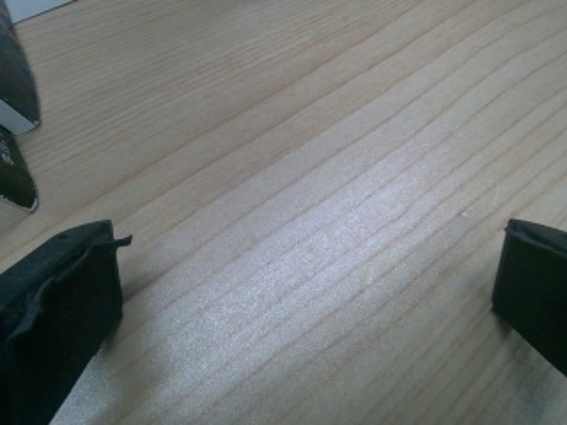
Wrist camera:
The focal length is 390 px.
The distance from the camera to the spot at pixel (x=307, y=199) is 11.2 centimetres.
The front-to-back separation from the spot at pixel (x=264, y=381) back to the spot at pixel (x=215, y=69) is 4.2 centimetres.
From the look of it, the spot at pixel (x=310, y=146) is 11.9 centimetres from the camera.
For the spot at pixel (x=158, y=224) versus the spot at pixel (x=417, y=50), the deeper object is the spot at pixel (x=417, y=50).
The photo places the spot at pixel (x=273, y=378) at a depth of 9.0 centimetres.
From the spot at pixel (x=215, y=69) to the spot at pixel (x=158, y=224) it is 5.9 centimetres.
